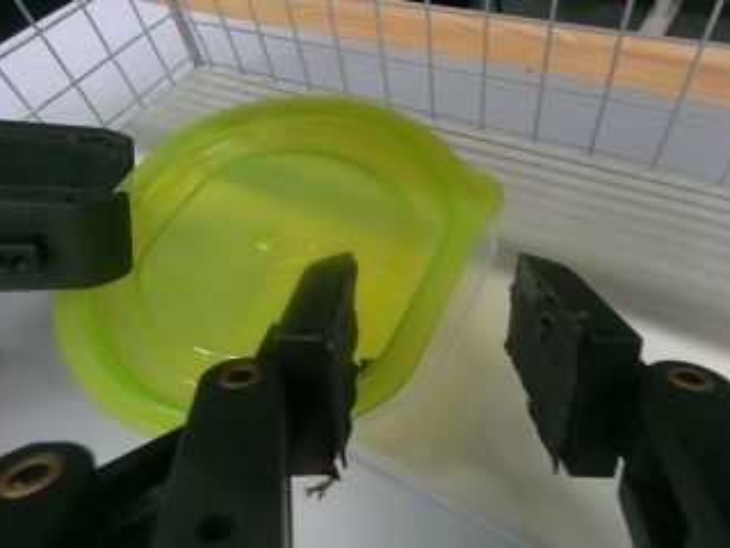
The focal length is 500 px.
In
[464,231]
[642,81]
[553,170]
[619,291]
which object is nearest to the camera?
[464,231]

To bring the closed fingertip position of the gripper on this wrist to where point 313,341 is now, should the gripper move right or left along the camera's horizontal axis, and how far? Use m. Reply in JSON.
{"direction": "left", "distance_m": 0.021}

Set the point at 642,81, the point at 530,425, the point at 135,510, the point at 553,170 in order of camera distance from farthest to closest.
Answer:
the point at 642,81 → the point at 553,170 → the point at 530,425 → the point at 135,510

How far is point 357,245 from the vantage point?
0.134 meters

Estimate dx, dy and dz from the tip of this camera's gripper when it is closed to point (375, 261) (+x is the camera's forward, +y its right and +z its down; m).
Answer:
(0.018, -0.011, -0.010)

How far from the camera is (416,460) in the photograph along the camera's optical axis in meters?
0.149

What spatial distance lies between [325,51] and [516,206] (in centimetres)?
18.4

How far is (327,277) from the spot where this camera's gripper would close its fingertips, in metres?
0.030

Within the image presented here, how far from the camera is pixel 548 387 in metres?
0.085

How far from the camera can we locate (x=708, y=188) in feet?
0.628

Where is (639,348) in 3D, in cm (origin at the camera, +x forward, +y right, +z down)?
(7.1, 4.0, 1.1)

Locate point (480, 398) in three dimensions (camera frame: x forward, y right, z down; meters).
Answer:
(0.156, 0.037, 0.040)

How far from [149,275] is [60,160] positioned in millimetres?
39

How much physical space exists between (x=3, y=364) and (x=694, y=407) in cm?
24.6

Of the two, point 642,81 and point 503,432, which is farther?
point 642,81

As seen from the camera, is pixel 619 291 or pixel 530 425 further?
pixel 619 291

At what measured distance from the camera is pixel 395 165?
140 millimetres

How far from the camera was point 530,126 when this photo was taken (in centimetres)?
24.2

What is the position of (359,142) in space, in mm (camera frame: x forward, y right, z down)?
(145, -1, -38)

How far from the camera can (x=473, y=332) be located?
17.1cm

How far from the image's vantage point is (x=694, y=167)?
8.10 inches

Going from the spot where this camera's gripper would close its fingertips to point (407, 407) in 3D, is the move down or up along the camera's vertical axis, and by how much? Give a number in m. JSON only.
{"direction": "down", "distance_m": 0.036}

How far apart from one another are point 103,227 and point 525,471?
12.5cm

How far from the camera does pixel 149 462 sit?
0.063 meters

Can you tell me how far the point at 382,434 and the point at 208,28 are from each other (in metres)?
0.342

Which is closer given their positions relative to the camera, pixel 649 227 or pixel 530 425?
pixel 530 425

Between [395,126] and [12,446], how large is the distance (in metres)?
0.181
